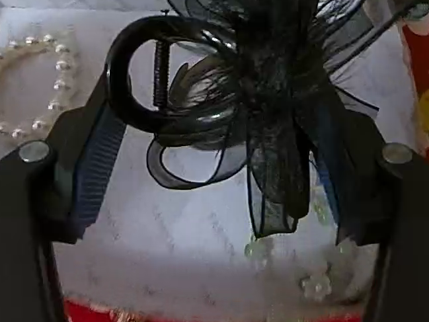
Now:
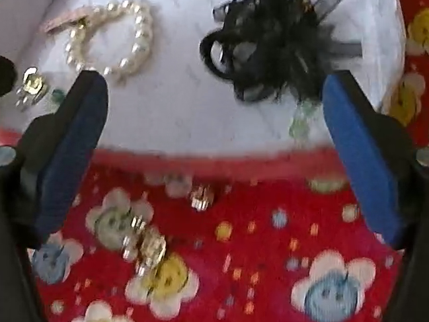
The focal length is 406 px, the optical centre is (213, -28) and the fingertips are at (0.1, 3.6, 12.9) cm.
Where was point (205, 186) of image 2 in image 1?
[133, 311]
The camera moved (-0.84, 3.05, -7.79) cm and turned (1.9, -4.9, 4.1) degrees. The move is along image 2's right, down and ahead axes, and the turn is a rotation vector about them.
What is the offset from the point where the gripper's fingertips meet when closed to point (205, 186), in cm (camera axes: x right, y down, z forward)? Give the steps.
Same point in image 1: (133, 311)
Lens distortion: too large to triangulate
Depth by eye: about 20.6 cm
Right of the camera: about -0.5 cm
Down from the camera: about 12.1 cm
From the fingertips = (right, down, depth) - fingertips = (-0.5, 12.1, 20.6) - (0.1, 3.6, 12.9) = (-0.6, 8.5, 7.7) cm
Is that point where the fingertips would close? no
